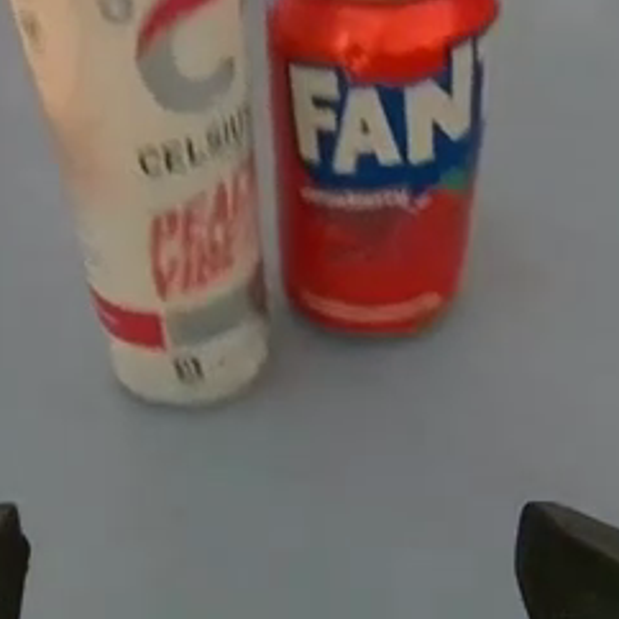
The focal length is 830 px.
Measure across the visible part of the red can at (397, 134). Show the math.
True size ≈ 6.2 cm
Edges: (277, 134), (479, 134)
Size in the image = 479 − 277 = 202 px
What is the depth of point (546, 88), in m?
0.422
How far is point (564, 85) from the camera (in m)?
0.422
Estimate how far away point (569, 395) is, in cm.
28.8
